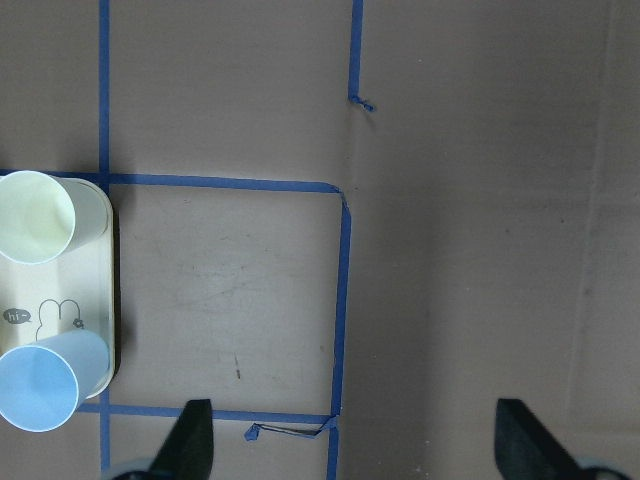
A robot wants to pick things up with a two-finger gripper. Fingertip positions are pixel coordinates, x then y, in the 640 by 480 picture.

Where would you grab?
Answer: [[74, 162], [91, 262]]

